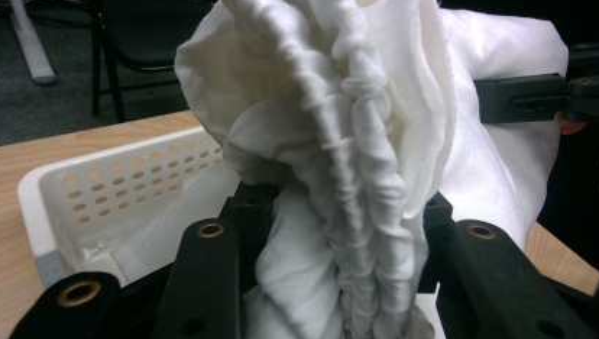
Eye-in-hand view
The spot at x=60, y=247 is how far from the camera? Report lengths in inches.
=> 7.2
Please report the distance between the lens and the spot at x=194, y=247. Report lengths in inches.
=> 2.6
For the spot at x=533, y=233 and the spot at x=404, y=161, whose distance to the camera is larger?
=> spot at x=533, y=233
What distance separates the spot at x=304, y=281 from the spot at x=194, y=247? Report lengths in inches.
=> 1.0
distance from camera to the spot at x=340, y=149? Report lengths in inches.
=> 2.5
